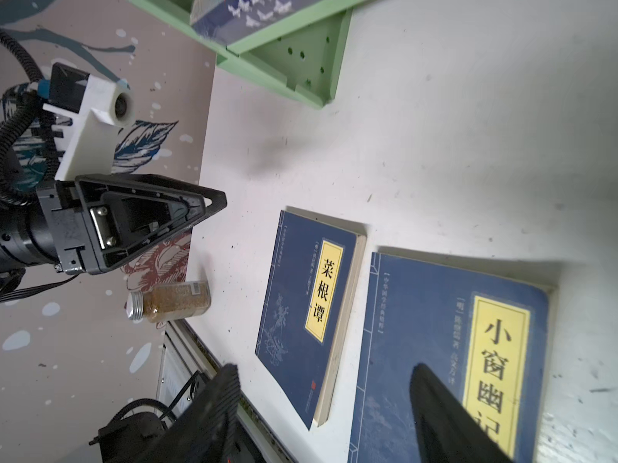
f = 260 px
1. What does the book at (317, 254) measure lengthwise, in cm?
18.6 cm
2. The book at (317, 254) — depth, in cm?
27.7 cm
